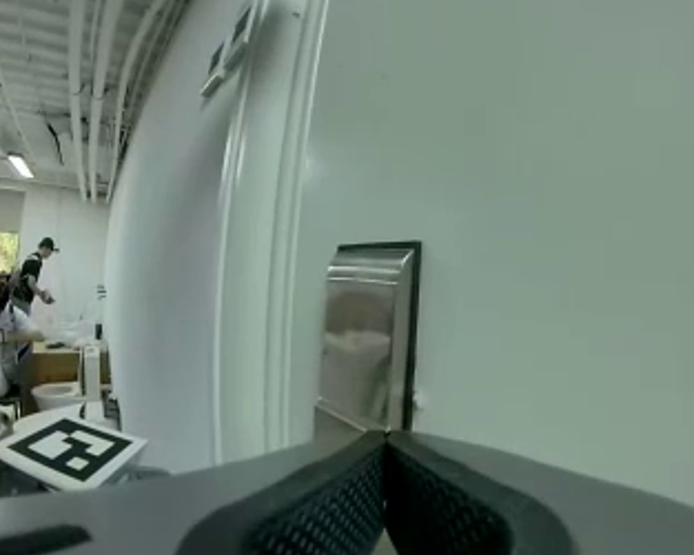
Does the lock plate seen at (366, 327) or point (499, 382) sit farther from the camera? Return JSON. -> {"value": "lock plate seen at (366, 327)"}
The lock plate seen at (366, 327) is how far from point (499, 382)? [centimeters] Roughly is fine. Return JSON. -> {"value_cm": 8}
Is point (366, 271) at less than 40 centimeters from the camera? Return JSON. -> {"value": true}
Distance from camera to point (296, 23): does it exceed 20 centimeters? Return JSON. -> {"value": true}
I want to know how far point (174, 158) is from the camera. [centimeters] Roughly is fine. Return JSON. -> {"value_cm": 76}
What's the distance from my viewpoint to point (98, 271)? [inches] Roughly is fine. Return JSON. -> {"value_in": 152}
